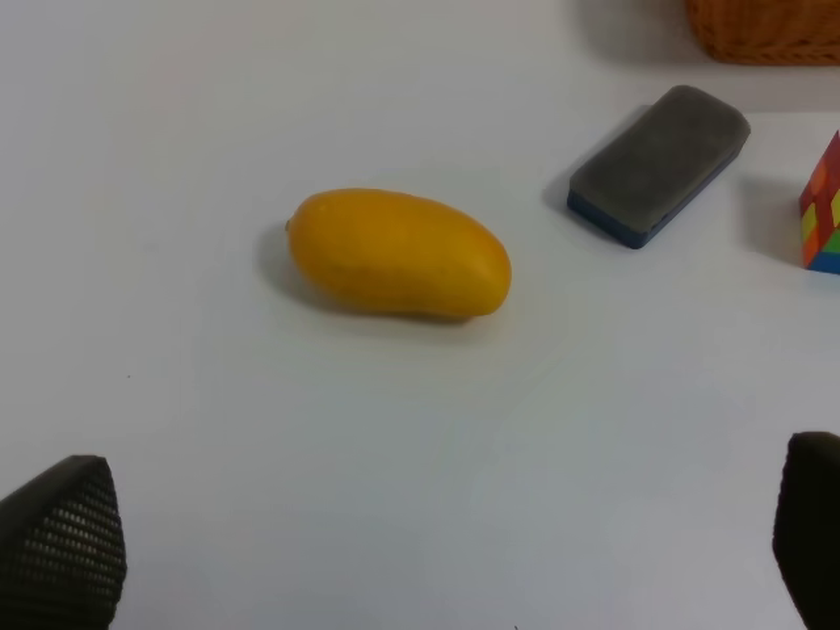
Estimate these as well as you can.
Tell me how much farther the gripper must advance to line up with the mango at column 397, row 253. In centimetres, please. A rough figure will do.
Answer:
20 cm
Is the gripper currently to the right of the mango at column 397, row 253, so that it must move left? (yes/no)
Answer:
Yes
